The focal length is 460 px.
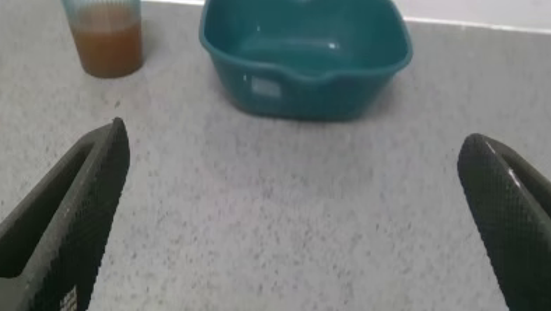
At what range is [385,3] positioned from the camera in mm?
521

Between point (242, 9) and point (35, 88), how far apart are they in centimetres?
25.5

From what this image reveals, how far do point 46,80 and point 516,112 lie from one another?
529 mm

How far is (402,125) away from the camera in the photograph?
488 millimetres

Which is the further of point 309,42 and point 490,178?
point 309,42

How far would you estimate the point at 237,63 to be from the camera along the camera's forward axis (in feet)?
1.332

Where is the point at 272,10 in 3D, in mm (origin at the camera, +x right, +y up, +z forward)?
(-5, 180, 570)

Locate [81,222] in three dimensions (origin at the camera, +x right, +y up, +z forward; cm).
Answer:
(-3.9, -1.3, 9.0)

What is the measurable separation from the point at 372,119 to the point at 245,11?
0.208 m

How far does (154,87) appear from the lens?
503mm

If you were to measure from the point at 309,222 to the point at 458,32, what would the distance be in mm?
432

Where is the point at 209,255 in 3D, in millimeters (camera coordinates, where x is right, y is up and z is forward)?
(-51, -77, 345)

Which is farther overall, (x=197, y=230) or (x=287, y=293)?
(x=197, y=230)

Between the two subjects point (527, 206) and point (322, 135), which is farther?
point (322, 135)

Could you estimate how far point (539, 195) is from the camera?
3.89 inches

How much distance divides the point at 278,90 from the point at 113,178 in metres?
0.326

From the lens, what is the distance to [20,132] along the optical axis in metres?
0.430

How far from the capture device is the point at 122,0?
45.9cm

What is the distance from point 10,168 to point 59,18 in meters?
0.294

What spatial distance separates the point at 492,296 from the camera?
34.0cm

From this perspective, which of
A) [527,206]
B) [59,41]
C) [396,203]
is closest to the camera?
[527,206]

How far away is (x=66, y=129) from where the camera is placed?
43.9cm

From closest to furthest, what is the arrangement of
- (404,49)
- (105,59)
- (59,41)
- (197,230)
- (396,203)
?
(197,230) < (396,203) < (404,49) < (105,59) < (59,41)
